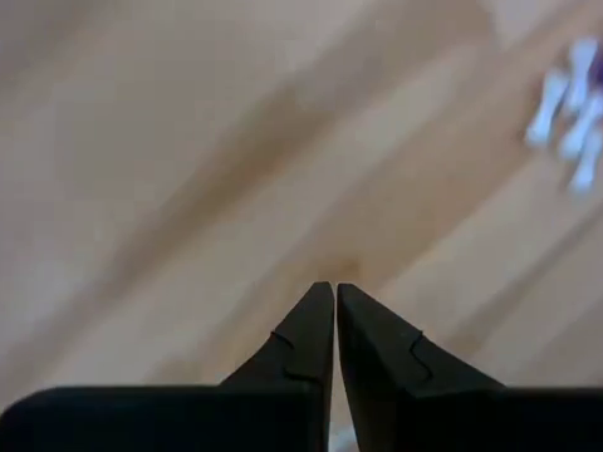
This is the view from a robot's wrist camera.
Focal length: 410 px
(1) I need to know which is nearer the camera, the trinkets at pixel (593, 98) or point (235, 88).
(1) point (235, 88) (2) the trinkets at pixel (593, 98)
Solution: 1
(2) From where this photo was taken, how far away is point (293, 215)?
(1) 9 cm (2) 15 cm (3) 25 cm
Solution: 2
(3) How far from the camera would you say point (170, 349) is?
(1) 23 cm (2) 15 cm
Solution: 2
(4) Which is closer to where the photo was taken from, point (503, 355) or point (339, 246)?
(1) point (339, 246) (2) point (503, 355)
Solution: 1
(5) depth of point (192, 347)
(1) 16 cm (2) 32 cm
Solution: 1
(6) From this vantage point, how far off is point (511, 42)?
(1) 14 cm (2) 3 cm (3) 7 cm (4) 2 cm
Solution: 1
